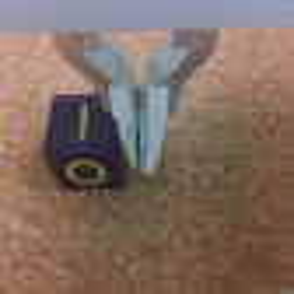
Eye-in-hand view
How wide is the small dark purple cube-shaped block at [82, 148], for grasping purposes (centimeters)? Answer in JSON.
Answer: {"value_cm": 3.1}
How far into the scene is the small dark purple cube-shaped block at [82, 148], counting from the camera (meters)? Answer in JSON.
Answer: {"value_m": 0.160}
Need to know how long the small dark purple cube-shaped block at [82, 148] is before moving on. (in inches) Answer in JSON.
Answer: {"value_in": 1.8}
